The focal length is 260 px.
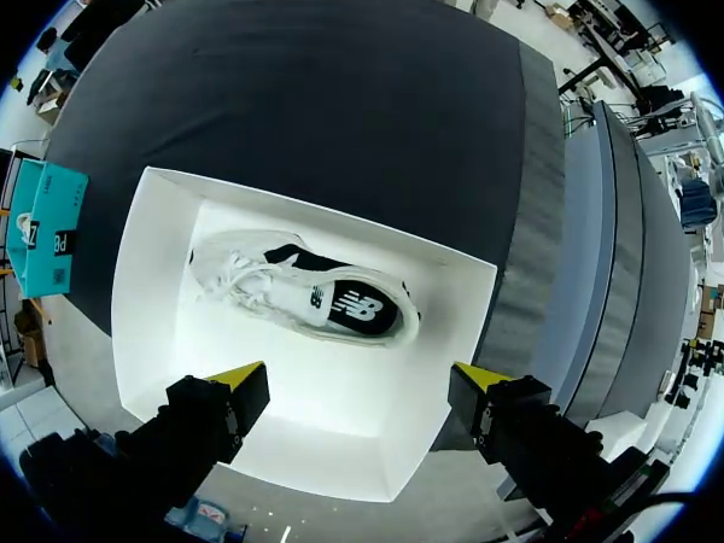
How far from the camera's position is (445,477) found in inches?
14.99

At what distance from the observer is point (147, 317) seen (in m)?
0.251

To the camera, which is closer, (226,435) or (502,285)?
(226,435)

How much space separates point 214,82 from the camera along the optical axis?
1.025 ft

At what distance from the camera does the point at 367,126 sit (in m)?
0.338

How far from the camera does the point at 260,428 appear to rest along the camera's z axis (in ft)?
0.977

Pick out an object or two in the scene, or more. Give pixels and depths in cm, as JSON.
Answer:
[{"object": "black side panel", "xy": [317, 262], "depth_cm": 27.3}]

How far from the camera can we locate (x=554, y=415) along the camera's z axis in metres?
0.051

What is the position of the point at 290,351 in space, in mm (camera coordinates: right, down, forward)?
(-101, 114, 339)

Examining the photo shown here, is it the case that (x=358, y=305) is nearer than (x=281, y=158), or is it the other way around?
(x=358, y=305)

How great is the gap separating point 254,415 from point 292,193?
30.3cm

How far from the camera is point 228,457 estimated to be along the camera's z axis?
0.204 ft

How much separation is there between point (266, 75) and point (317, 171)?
225 millimetres

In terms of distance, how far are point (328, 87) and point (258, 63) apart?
0.512 feet

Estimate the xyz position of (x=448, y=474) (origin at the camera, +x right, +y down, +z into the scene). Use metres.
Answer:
(0.180, 0.421, 0.381)

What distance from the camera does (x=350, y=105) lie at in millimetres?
335

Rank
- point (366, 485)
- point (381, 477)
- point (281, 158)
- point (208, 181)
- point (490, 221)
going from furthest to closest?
point (490, 221), point (281, 158), point (381, 477), point (366, 485), point (208, 181)

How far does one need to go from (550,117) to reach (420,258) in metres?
0.465
